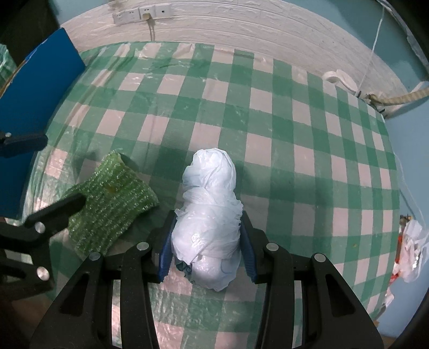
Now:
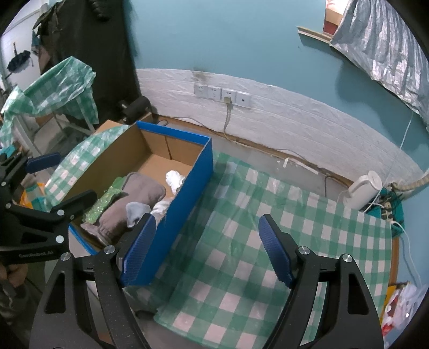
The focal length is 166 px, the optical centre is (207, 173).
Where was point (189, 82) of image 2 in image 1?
[107, 15]
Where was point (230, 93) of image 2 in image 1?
[148, 8]
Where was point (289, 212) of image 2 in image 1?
[176, 73]
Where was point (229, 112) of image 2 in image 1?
[152, 28]
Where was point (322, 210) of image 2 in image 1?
[244, 67]
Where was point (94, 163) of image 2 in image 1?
out of view
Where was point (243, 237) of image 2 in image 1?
[92, 122]
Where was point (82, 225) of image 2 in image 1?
out of view
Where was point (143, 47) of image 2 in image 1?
out of view
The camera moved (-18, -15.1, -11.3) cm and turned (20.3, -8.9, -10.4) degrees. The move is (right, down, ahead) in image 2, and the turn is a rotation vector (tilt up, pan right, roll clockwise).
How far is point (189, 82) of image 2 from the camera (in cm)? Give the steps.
In image 1: (107, 15)
Lens distortion: too large to triangulate
Estimated depth ≈ 86.7 cm
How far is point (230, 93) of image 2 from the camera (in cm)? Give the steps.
In image 1: (148, 8)
Lens distortion: too large to triangulate
Estimated depth ≈ 80.3 cm
